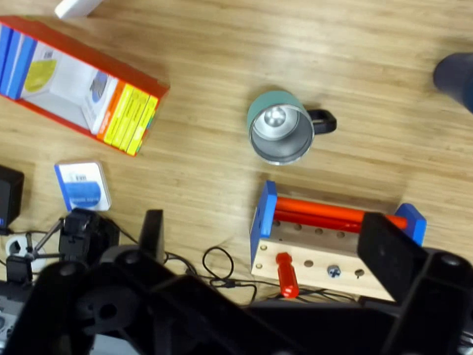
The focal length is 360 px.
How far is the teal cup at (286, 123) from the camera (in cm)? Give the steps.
True size ≈ 11.6 cm
Edge pixels: (262, 93), (307, 150)
Apparent size = √((307 − 262)² + (150 − 93)²) = 73 px
Distance = focal length × true size / apparent size = 360 × 11.6 / 73 = 57.2 cm
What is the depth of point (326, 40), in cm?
55.4
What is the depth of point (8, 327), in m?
0.903
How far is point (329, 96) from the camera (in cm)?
58.9
